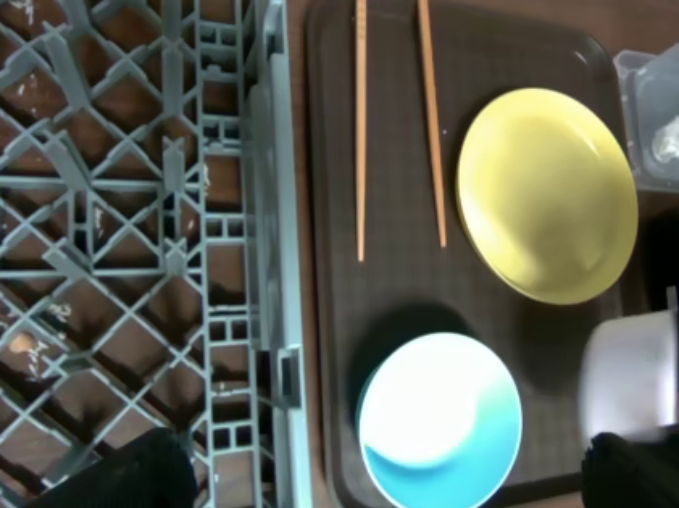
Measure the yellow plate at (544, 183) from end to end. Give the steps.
Real span ≈ 18.2 cm
Opposite edges: (546, 91), (546, 302)
Span in pixels = 302 - 91 = 211 px
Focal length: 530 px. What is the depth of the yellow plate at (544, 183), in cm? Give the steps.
Distance from the camera = focal length × real span / span in pixels = 530 × 18.2 / 211 = 45.7 cm
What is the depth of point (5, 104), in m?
0.308
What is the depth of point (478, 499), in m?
0.347
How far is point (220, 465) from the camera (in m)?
0.325
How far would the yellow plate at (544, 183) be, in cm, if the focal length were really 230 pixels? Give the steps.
Distance from the camera = focal length × real span / span in pixels = 230 × 18.2 / 211 = 19.8 cm
